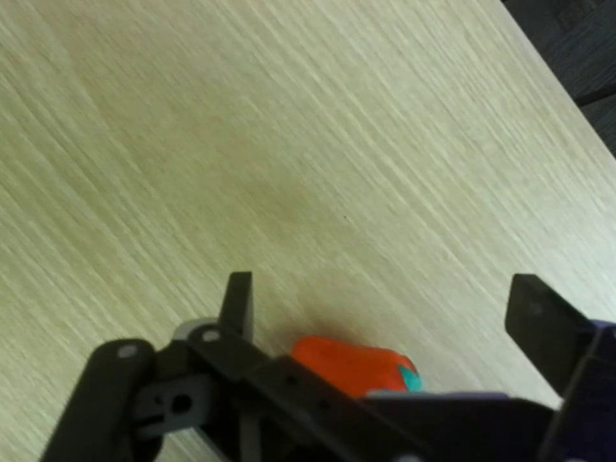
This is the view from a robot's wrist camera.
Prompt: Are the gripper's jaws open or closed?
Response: Open

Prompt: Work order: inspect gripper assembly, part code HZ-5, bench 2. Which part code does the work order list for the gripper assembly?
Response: HZ-5

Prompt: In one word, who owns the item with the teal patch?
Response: Unknown

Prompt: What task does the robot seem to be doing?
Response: It seems to be reaching for a small orange-red object on a wooden surface to pick it up.

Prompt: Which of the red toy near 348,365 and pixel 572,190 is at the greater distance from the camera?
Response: pixel 572,190

